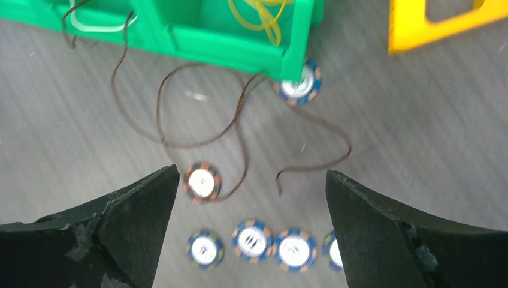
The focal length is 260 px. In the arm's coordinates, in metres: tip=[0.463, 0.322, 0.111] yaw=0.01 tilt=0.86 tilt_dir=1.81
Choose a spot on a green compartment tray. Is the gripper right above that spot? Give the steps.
Green compartment tray: at (189, 29)
Where the gripper would land: (276, 158)
Error right in the picture ≈ -0.059 m
Error up in the picture ≈ 0.102 m
Picture right, in the arm's axes = (cos(yaw), sin(yaw)) = (cos(0.01), sin(0.01)) = (1.000, 0.010)
Picture up, in the arm's axes = (-sin(yaw), cos(yaw)) = (-0.010, 1.000)
Move = error right · picture right + error up · picture up = -0.059 · (1.000, 0.010) + 0.102 · (-0.010, 1.000) = (-0.060, 0.101) m
Goal = tip + move = (0.463, 0.322) + (-0.060, 0.101) = (0.403, 0.423) m
Distance to move = √((-0.060)² + 0.101²) = 0.117 m
Lined up (within 0.02 m)? 0.117 ≥ 0.02, so no
